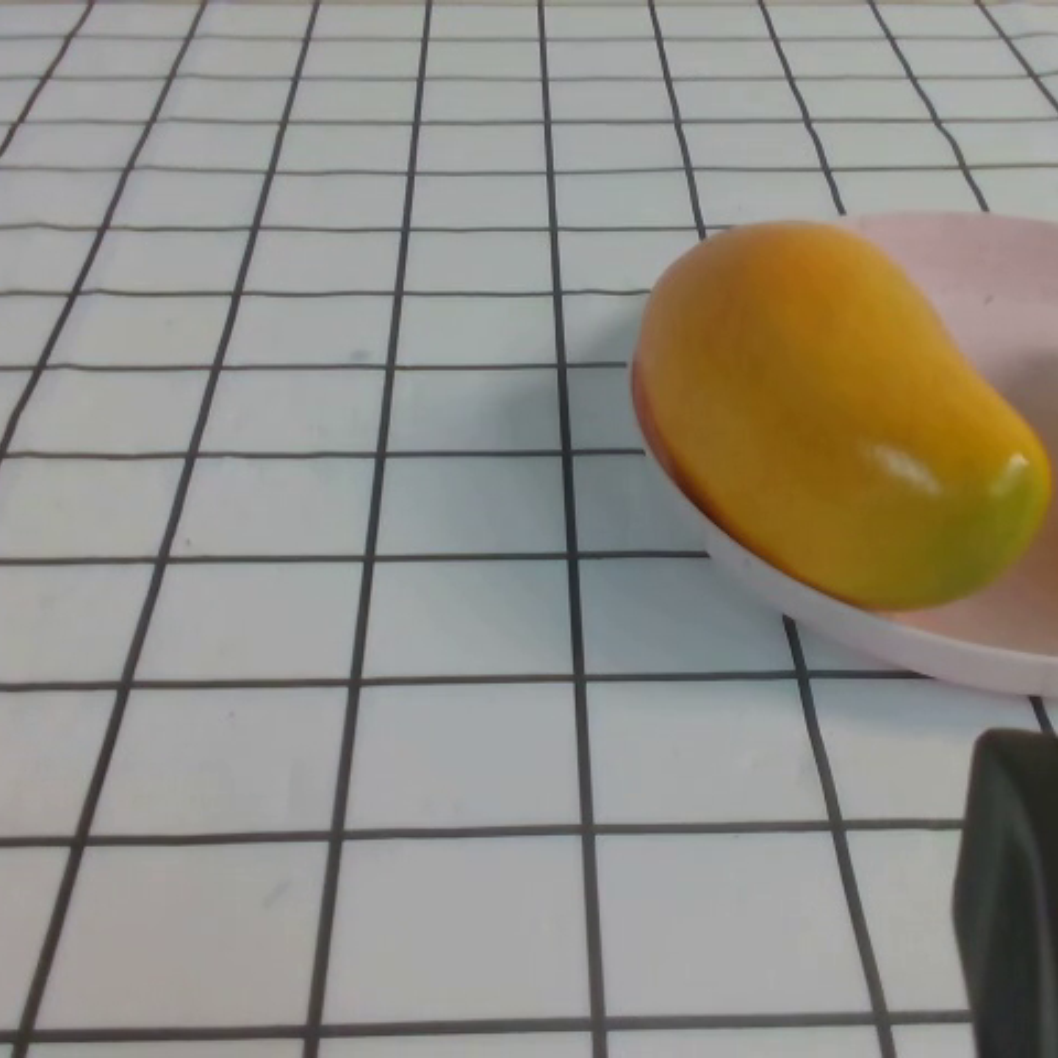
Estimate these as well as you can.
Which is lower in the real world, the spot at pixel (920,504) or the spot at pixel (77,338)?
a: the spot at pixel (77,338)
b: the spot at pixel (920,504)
a
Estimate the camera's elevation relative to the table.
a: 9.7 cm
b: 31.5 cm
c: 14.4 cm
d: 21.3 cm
d
